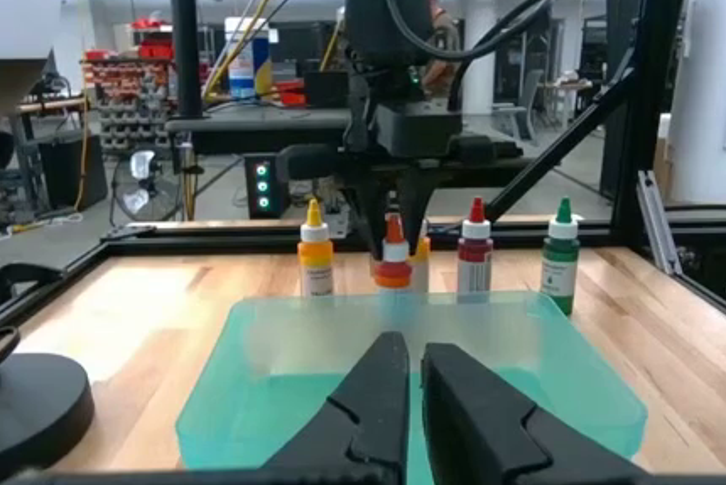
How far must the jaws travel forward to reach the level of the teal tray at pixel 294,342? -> Around 32.0 cm forward.
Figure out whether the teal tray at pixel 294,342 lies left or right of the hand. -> left
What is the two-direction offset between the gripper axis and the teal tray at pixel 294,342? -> You'd move 7.5 cm left and 16.7 cm down.
